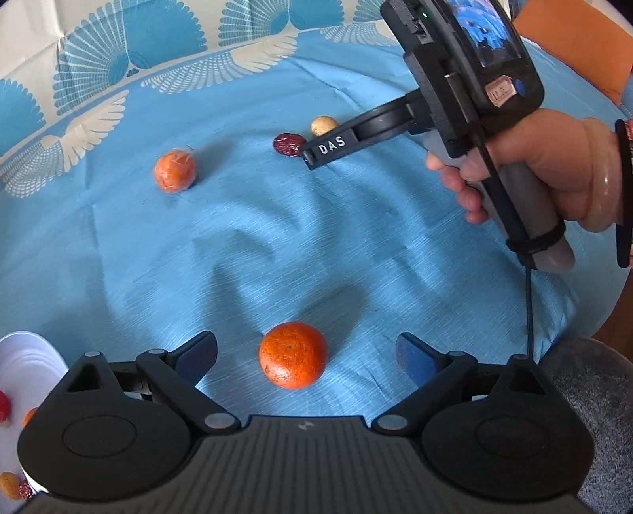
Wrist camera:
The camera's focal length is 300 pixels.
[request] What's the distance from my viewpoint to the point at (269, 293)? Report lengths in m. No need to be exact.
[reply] roughly 0.19 m
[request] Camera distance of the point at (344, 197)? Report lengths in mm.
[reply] roughly 225 mm
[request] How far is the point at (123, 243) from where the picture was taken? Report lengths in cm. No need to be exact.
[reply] roughly 21 cm
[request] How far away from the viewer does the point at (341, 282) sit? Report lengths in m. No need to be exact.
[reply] roughly 0.19 m
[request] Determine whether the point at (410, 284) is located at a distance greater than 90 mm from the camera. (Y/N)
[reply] Y
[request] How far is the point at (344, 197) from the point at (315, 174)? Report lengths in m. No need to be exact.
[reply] roughly 0.03 m
